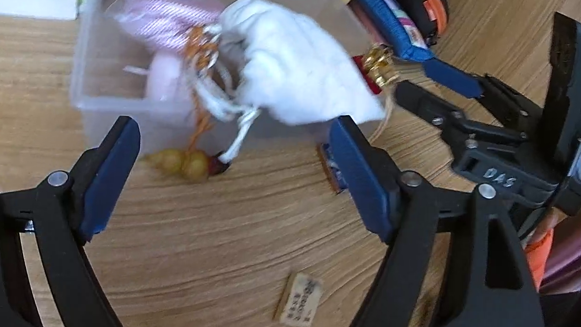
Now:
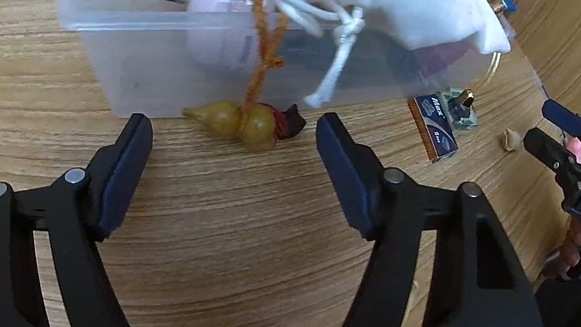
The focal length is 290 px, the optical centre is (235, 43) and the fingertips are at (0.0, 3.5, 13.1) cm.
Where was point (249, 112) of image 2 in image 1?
[190, 156]
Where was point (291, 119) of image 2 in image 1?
[219, 161]
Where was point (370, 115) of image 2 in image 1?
[282, 158]
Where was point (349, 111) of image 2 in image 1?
[265, 155]
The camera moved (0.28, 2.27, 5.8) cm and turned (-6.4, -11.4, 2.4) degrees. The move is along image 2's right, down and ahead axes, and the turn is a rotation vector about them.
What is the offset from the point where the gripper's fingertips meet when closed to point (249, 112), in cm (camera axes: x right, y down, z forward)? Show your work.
Same point in image 1: (190, 156)
Lens distortion: small
Corrected for the turn = (190, 156) rotated by (6.4, 11.4, -2.4) degrees = (253, 120)
Disparity in y = 120 − 112 = 8 px, too small to triangulate
Depth ≈ 12.4 cm
Right of the camera = (x − centre x) × depth / focal length = (249 − 235) × 12.4 / 290 = 0.6 cm
Down from the camera = (y − centre y) × depth / focal length = (112 − 43) × 12.4 / 290 = 3.0 cm
From the fingertips = (right, down, depth) − fingertips = (0.6, 3.0, 12.4) − (0.0, 3.5, 13.1) = (0.6, -0.5, -0.7) cm
Between the fingers? yes
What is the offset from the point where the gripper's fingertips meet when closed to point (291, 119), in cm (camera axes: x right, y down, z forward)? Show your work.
Same point in image 1: (219, 161)
Lens distortion: too large to triangulate
Depth ≈ 14.1 cm
Right of the camera = (x − centre x) × depth / focal length = (291 − 235) × 14.1 / 290 = 2.7 cm
Down from the camera = (y − centre y) × depth / focal length = (119 − 43) × 14.1 / 290 = 3.7 cm
From the fingertips = (right, down, depth) − fingertips = (2.7, 3.7, 14.1) − (0.0, 3.5, 13.1) = (2.7, 0.2, 1.0) cm
Between the fingers? maybe
